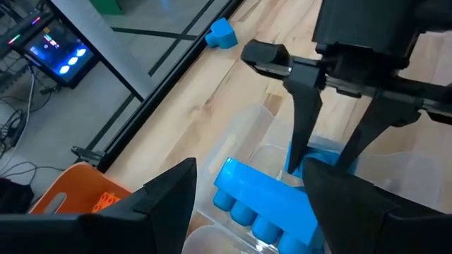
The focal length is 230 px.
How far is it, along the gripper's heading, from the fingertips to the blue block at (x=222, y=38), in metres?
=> 0.401m
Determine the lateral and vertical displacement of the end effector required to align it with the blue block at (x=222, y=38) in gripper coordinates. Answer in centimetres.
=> Left: 2.4cm, up: 7.0cm
